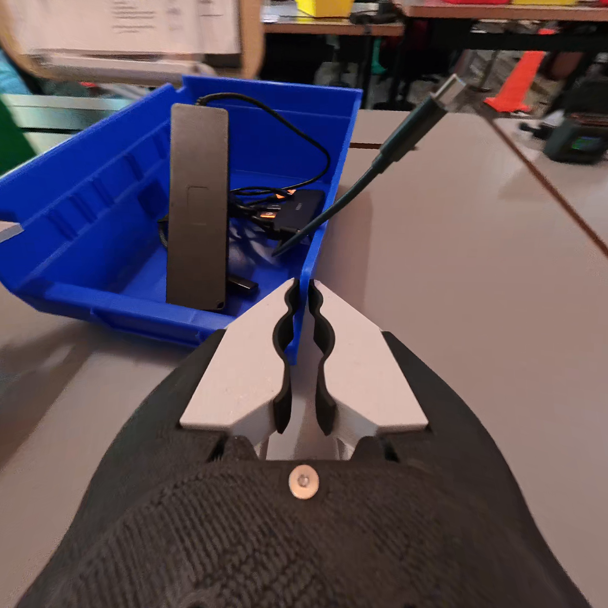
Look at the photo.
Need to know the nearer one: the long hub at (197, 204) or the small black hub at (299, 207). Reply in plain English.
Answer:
For the long hub at (197, 204) versus the small black hub at (299, 207), closer to the camera is the long hub.
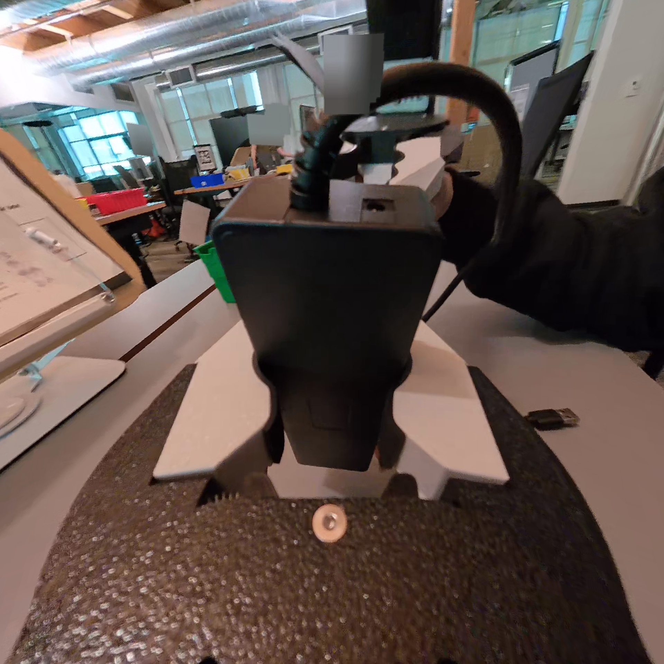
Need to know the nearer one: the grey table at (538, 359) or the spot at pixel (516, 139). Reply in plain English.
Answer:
For the grey table at (538, 359) versus the spot at pixel (516, 139), closer to the camera is the spot at pixel (516, 139).
